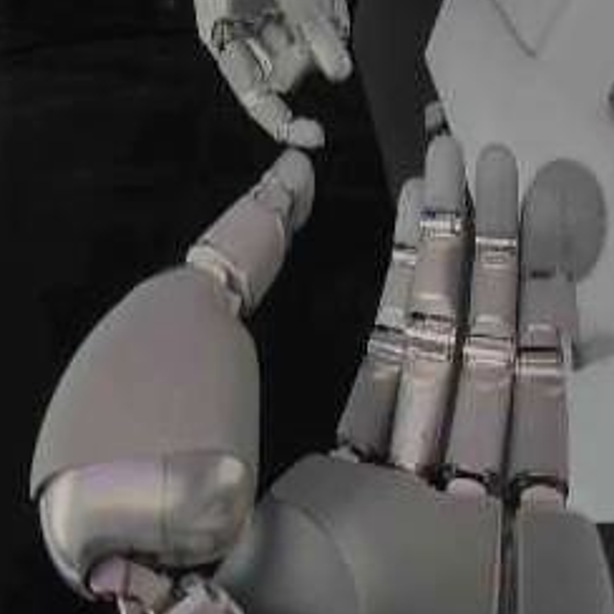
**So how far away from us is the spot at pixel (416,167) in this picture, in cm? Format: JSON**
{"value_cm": 36.1}

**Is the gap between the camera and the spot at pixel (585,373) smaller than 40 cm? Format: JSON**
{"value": true}

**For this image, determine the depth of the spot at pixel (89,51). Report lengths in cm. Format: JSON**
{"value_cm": 118.2}

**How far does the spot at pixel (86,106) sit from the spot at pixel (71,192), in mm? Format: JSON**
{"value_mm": 378}

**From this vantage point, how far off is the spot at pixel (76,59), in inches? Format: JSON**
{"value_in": 45.4}

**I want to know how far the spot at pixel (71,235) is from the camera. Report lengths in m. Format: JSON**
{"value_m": 0.800}

